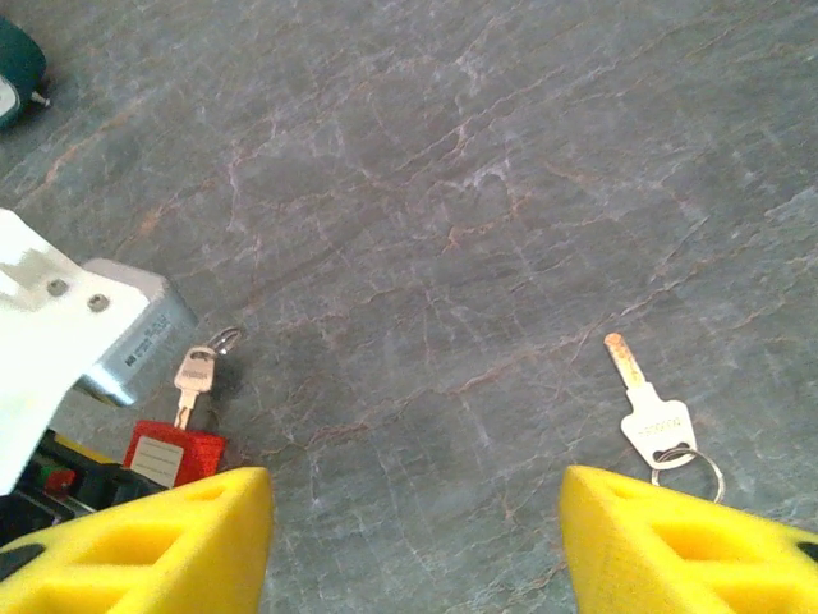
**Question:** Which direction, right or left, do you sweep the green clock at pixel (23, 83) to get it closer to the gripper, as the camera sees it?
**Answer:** right

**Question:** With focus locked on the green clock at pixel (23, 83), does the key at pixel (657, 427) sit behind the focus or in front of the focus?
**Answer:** in front of the focus

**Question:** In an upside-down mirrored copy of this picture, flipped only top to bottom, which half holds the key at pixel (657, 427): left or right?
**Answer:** right

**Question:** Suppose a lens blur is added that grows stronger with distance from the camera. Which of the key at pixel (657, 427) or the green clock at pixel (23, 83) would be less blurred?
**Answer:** the key

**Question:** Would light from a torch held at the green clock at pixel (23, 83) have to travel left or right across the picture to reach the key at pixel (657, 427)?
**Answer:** right

